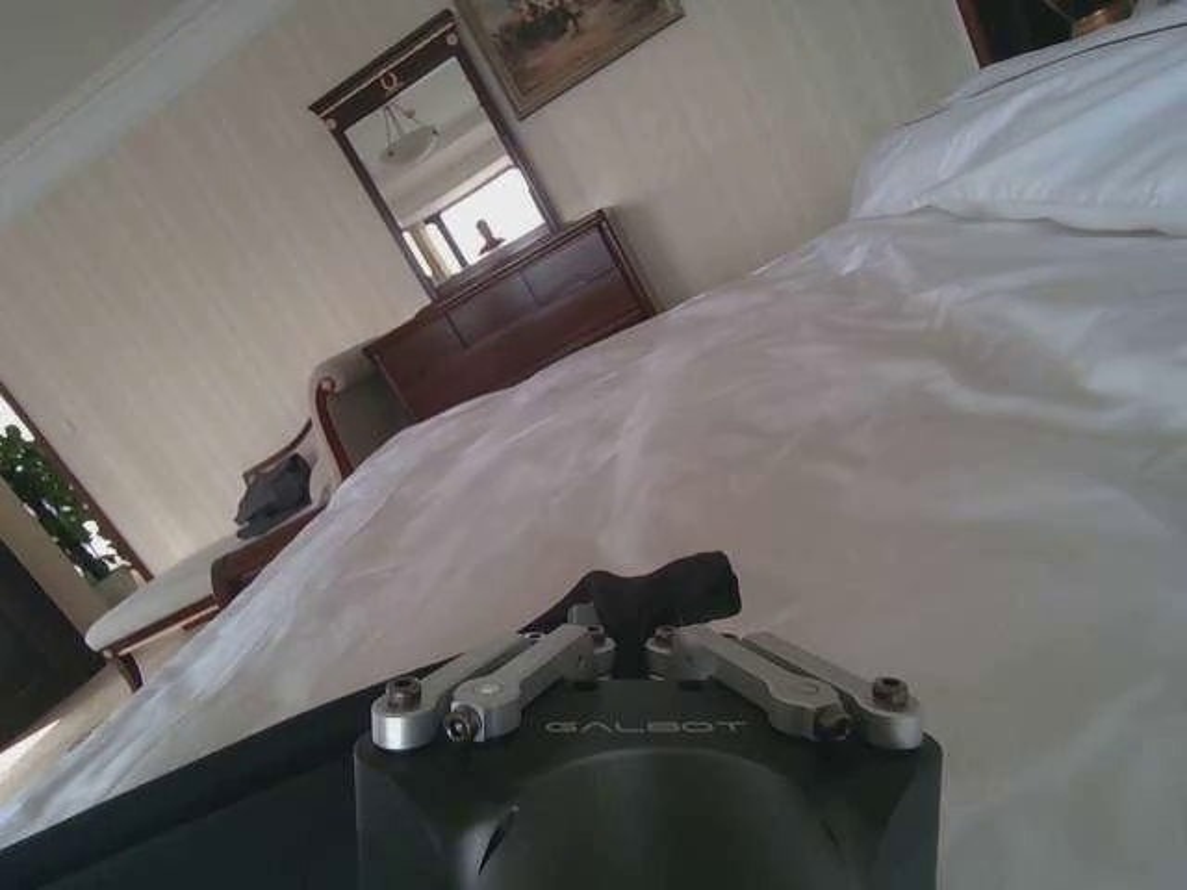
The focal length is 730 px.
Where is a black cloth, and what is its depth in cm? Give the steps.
Position in the image: (279, 492)
Endpoints: (237, 518), (310, 472)
Size in the image = √((310 − 237)² + (518 − 472)²) = 86 px
Real size ≈ 39.5 cm
Depth = focal length × real size / size in the image = 730 × 39.5 / 86 = 335.3 cm
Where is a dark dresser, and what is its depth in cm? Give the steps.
Position in the image: (570, 292)
Endpoints: (387, 382), (628, 262)
Size in the image = √((628 − 387)² + (382 − 262)²) = 269 px
Real size ≈ 111.2 cm
Depth = focal length × real size / size in the image = 730 × 111.2 / 269 = 301.8 cm
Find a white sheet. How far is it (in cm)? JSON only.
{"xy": [920, 425], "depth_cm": 43.6}
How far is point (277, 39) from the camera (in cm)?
309.7
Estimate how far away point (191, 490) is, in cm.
386.7
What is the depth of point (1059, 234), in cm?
63.8
